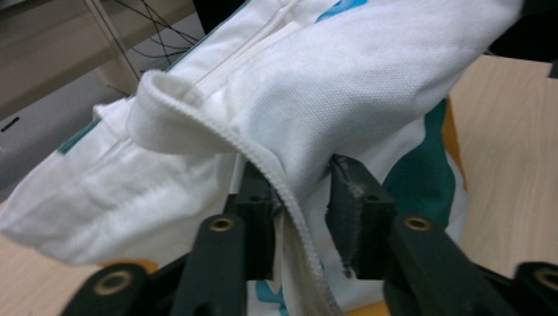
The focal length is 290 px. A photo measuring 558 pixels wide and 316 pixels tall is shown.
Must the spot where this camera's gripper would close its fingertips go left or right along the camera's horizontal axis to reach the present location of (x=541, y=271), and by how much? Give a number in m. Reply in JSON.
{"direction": "right", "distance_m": 0.041}

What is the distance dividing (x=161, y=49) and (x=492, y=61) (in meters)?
2.080

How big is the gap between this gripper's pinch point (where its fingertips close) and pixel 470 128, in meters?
0.336

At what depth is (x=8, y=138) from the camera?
1742 mm

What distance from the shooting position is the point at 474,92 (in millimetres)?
398

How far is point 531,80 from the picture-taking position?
15.64 inches

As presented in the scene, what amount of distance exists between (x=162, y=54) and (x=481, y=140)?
2152 millimetres

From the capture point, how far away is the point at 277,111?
0.095 meters

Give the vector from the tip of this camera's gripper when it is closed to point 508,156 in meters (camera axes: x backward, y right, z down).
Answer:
(-0.204, 0.248, -0.010)

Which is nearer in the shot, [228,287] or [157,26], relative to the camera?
[228,287]

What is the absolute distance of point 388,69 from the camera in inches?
3.53

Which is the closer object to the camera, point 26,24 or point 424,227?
point 424,227

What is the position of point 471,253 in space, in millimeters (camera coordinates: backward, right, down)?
(-253, 172, 85)

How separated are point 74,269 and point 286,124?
1.111ft

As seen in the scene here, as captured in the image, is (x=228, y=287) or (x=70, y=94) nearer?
(x=228, y=287)

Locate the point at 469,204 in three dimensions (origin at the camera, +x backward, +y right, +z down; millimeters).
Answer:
(-285, 191, 47)

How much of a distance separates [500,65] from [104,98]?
213.3 centimetres

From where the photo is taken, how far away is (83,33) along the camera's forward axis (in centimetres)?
136.2

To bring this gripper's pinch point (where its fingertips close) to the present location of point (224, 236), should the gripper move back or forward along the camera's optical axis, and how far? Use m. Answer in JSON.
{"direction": "back", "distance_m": 0.051}

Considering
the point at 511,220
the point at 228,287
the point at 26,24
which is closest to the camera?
the point at 228,287

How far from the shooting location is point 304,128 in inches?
3.63

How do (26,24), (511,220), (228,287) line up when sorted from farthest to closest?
1. (26,24)
2. (511,220)
3. (228,287)

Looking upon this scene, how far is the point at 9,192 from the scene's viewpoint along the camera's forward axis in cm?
141.1

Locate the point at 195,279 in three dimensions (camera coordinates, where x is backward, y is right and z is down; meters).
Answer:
(-0.051, -0.015, 0.022)

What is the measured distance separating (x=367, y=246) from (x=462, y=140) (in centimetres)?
34.0

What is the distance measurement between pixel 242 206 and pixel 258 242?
0.035 ft

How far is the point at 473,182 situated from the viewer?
0.301 metres
